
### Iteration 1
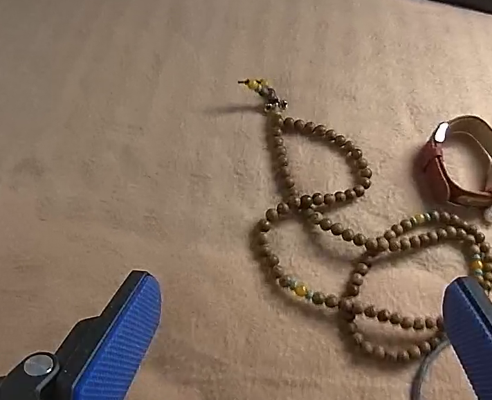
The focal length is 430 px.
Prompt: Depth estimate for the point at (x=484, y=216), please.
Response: Maybe 23.0 cm.

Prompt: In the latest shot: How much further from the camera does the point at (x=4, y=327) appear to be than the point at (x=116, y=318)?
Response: 10.0 cm.

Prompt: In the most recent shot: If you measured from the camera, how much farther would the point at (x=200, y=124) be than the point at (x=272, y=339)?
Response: 4.9 cm.


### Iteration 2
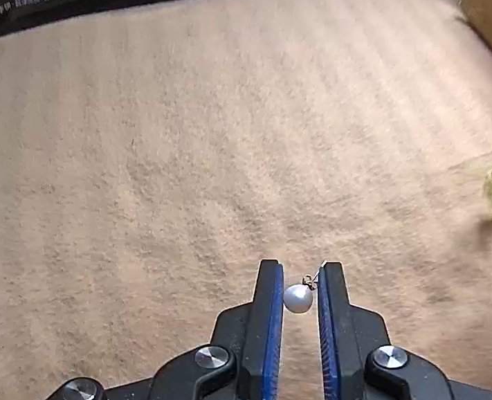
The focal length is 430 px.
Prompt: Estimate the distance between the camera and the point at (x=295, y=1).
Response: It's roughly 25.7 cm from the lens.

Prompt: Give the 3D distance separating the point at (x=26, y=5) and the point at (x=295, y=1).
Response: Approximately 18.3 cm.

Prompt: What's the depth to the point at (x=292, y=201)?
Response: Somewhere near 18.5 cm.

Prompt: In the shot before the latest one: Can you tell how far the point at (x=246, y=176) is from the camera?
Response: It's about 23.6 cm away.

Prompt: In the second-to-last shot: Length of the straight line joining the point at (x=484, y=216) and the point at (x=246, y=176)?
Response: About 14.5 cm, straight-line.

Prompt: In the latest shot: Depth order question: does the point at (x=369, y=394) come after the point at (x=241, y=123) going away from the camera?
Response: no

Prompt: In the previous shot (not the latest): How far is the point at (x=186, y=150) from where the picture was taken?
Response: It's roughly 24.1 cm from the lens.

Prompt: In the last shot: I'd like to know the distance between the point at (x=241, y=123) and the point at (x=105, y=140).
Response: They're about 6.8 cm apart.

